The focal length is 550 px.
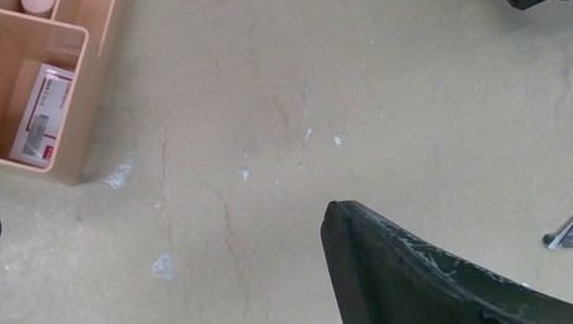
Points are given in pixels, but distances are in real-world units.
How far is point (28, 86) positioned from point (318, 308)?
0.818 ft

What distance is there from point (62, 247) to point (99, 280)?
3.3 cm

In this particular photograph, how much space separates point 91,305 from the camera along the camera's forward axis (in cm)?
35.0

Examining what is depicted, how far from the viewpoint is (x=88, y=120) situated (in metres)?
0.344

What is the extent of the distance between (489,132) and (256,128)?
0.569 feet

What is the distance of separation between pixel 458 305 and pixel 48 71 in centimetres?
32.5

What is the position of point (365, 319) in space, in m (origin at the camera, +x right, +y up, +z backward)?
(0.018, -0.037, -0.136)

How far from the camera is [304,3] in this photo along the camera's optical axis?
0.411 meters

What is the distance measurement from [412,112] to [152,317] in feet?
0.771

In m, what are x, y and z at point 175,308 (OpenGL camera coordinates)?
(-0.075, -0.097, -0.362)

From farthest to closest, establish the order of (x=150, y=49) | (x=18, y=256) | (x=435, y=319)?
(x=150, y=49) > (x=18, y=256) > (x=435, y=319)

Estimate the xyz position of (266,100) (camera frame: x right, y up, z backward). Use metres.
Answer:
(-0.015, 0.045, -0.394)

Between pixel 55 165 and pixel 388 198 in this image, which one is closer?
pixel 55 165

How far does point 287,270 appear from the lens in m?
0.382

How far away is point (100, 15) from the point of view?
0.362 meters

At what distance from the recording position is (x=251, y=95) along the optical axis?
39.2cm

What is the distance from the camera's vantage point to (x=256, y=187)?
385 millimetres

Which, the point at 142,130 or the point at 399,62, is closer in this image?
the point at 142,130

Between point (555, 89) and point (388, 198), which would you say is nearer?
point (388, 198)

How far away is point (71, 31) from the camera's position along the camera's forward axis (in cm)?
28.7

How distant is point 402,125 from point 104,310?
246 mm

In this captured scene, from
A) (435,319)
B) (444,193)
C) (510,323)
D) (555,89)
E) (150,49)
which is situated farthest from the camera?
(555,89)

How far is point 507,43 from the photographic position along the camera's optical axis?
44.1 centimetres
